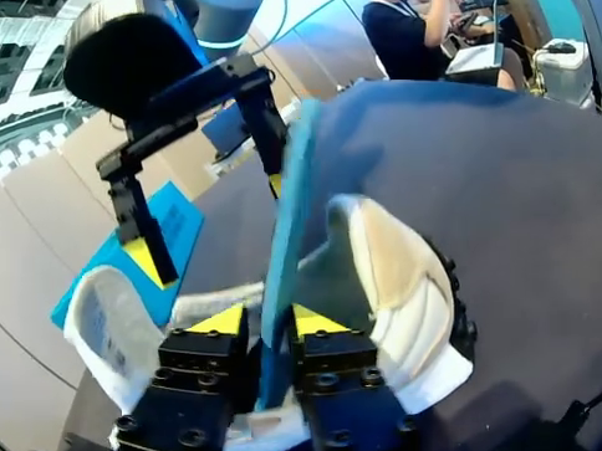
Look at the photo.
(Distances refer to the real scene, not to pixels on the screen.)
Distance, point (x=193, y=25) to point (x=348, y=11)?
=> 183.8 cm.
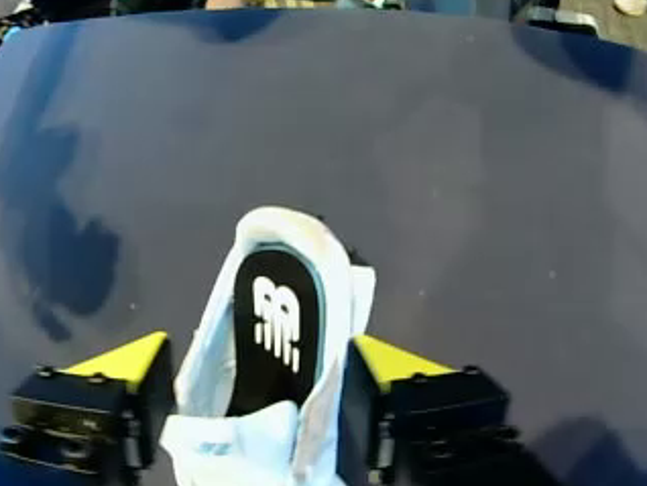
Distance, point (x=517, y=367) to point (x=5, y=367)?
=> 48.7 cm.
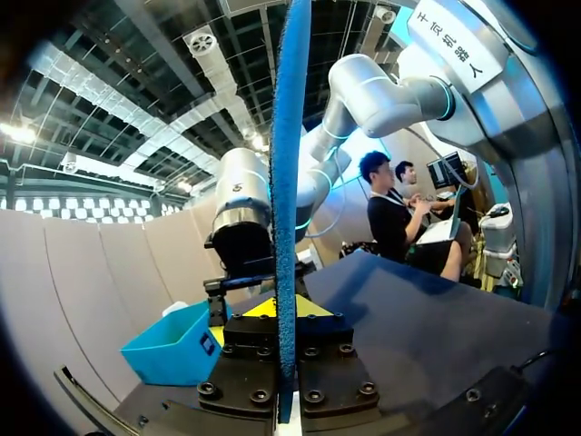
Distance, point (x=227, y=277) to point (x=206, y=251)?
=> 257.7 cm.
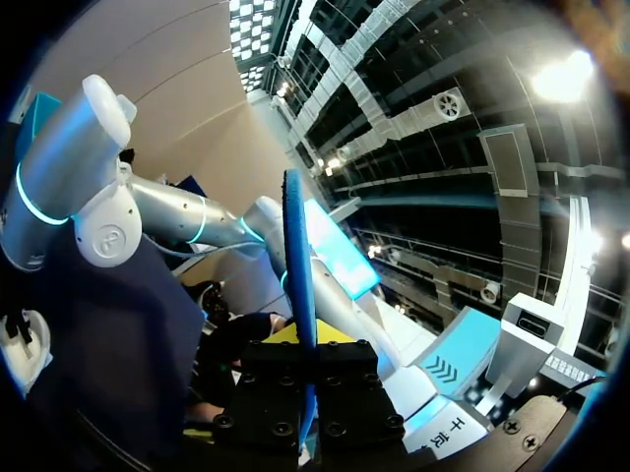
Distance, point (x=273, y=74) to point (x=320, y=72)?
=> 280.2 cm.
